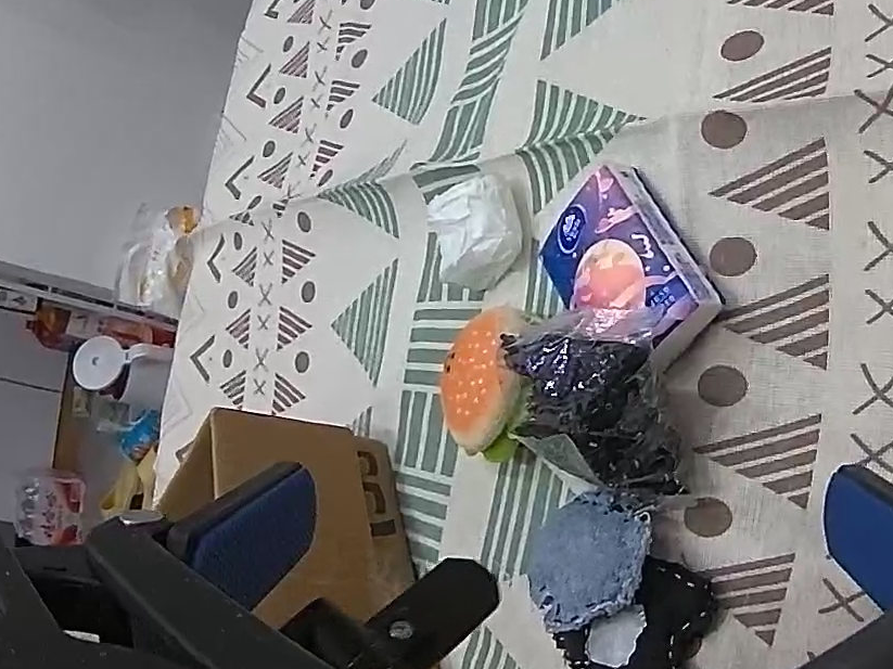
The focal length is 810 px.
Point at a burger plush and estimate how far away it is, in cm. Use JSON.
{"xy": [479, 384], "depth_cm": 31.1}
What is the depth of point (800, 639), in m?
0.227
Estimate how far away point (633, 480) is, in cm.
25.5
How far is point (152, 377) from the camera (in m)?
1.509
